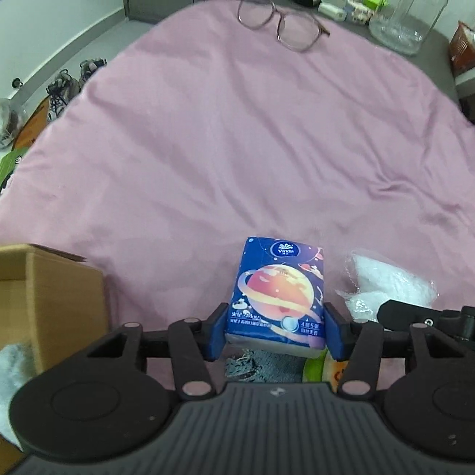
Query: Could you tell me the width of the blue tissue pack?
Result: The real-world width of the blue tissue pack is close to 46 mm.
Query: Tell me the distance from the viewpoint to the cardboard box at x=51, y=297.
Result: In camera coordinates, the cardboard box at x=51, y=297 has a depth of 97 mm.
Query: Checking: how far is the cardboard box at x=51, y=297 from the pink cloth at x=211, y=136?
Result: The 3D distance between the cardboard box at x=51, y=297 and the pink cloth at x=211, y=136 comes to 183 mm.
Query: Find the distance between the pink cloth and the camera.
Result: The pink cloth is at a depth of 223 mm.
